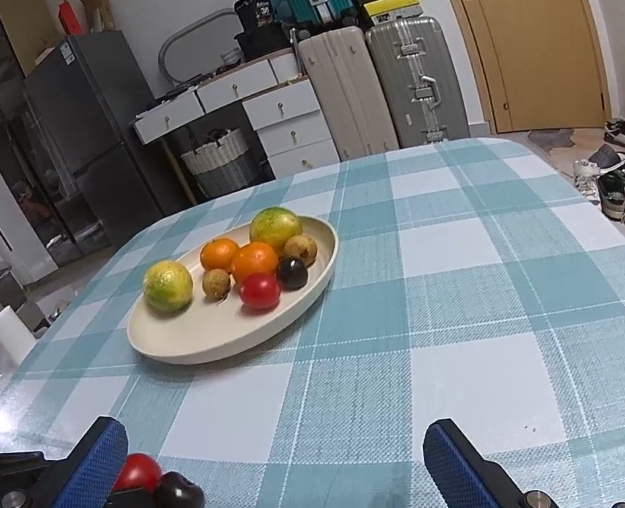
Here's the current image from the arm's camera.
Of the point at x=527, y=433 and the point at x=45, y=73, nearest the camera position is the point at x=527, y=433.
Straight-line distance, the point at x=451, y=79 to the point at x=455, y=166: 1.66 m.
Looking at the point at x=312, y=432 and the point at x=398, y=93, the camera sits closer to the point at x=312, y=432.
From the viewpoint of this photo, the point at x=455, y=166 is 0.49 m away.
